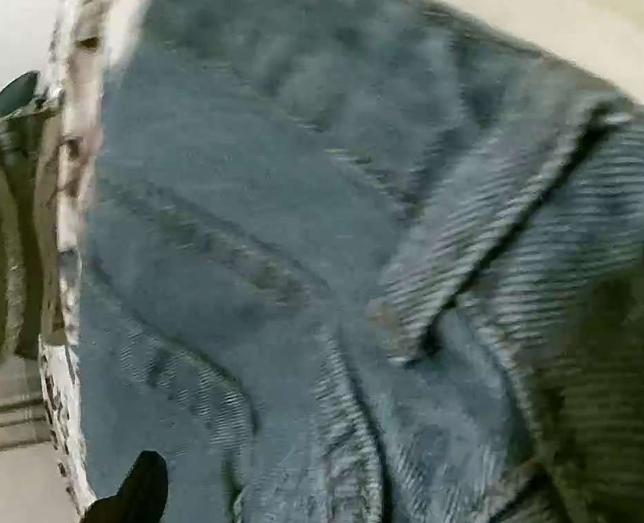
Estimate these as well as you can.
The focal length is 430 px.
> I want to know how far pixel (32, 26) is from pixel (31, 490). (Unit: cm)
206.1 centimeters
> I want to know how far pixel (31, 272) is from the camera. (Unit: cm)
44.8 centimeters
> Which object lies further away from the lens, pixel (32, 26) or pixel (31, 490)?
pixel (31, 490)
